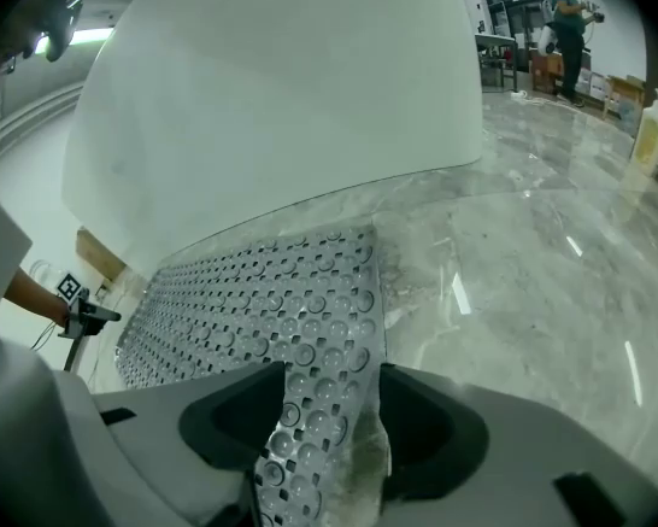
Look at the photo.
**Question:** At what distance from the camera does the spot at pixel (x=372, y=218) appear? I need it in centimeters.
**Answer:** Roughly 31.9 cm.

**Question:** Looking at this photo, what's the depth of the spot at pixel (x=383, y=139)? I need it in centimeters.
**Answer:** Roughly 31.9 cm.

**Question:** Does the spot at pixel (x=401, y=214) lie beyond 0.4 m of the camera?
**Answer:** Nope.

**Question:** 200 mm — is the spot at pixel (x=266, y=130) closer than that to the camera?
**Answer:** Nope.

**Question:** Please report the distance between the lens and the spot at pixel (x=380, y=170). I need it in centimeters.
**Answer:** Roughly 37.1 cm.

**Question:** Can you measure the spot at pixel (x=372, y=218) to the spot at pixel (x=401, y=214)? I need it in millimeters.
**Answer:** Roughly 52 mm.

